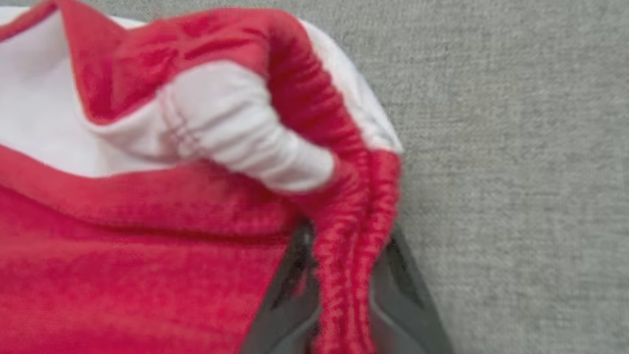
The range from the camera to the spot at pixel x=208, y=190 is 0.100 meters.
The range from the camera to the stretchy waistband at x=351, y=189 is 0.092 meters.
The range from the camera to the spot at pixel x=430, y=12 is 0.128 meters.
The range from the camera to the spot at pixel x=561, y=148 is 0.098 meters.
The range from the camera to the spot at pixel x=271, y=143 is 0.083 meters.
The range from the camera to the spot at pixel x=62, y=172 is 0.116 meters.
